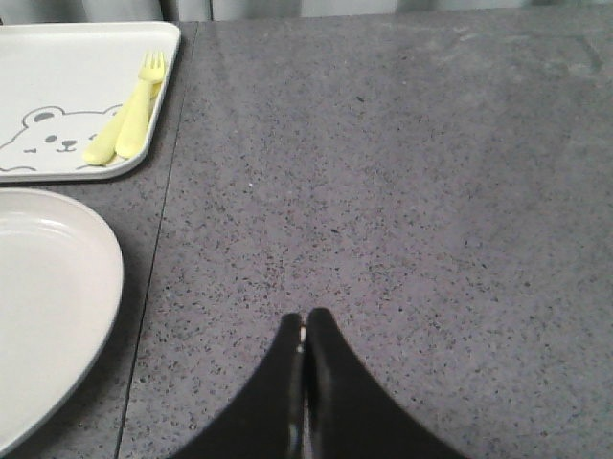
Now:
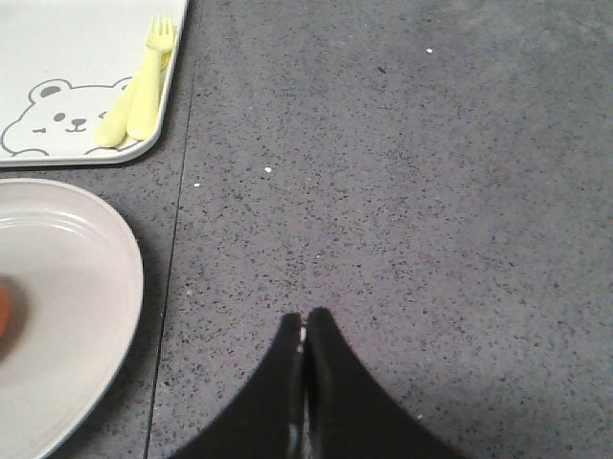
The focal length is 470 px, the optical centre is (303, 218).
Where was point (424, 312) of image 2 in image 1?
[400, 309]
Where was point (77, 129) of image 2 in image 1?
[67, 149]
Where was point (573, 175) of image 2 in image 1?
[540, 187]
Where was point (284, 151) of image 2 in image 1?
[267, 168]
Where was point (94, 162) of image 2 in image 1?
[82, 177]
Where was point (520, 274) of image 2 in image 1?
[492, 275]
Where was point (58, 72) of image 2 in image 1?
[52, 100]
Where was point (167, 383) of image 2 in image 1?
[142, 380]
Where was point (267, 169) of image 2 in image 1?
[250, 184]
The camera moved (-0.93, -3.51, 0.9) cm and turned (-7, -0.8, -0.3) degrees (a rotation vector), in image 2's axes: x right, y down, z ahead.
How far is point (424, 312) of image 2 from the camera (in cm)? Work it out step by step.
Match in image 1: (400, 309)
Lens distortion: small
Corrected for the turn = (400, 309) rotated by (7, 0.8, 0.3) degrees = (405, 251)
Parallax in y = 251 - 312 = -61 px
Pixels from centre = 251 - 218 = 33 px
Depth = (focal length × move down - pixels from centre × move ahead) / parallax = (470 × (-3.51) - 33 × 0.9) / (-61) = (-1649.7 - 29.7) / (-61) = -1679.4 / (-61) = 27.5 cm
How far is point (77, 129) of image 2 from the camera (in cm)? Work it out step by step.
Match in image 1: (67, 149)
Lens distortion: small
Corrected for the turn = (67, 149) rotated by (7, 0.8, 0.3) degrees = (70, 88)
Parallax in y = 88 - 129 = -41 px
Pixels from centre = 88 - 218 = -130 px
Depth = (focal length × move down - pixels from centre × move ahead) / parallax = (470 × (-3.51) - (-130) × 0.9) / (-41) = (-1649.7 - (-117)) / (-41) = -1532.7 / (-41) = 37.4 cm
